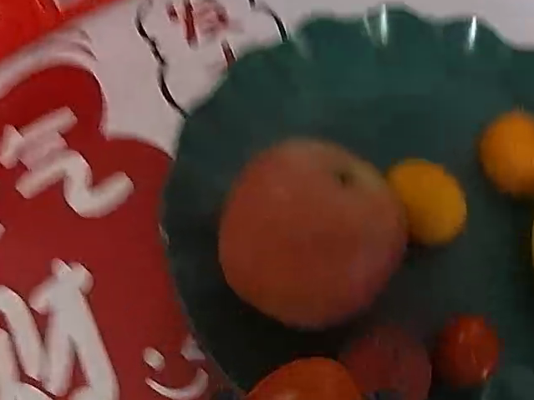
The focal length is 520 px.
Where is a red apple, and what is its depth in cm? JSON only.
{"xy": [313, 232], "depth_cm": 16.3}
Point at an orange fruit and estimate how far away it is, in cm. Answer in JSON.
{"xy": [522, 156], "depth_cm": 20.7}
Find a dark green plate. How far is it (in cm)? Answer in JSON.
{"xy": [392, 85], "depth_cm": 25.2}
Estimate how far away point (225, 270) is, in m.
0.182
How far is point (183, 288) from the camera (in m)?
0.190
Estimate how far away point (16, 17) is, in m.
0.253
